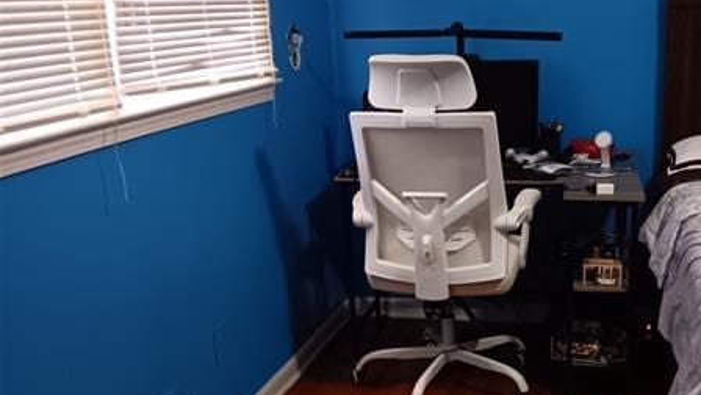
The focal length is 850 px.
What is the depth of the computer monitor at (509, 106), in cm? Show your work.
Edges: (504, 58), (504, 150)
Physical size ~ 36.2 cm
Size in pixels = 150 - 58 = 92 px
Distance = focal length * physical size / size in pixels = 850 * 36.2 / 92 = 334.5 cm
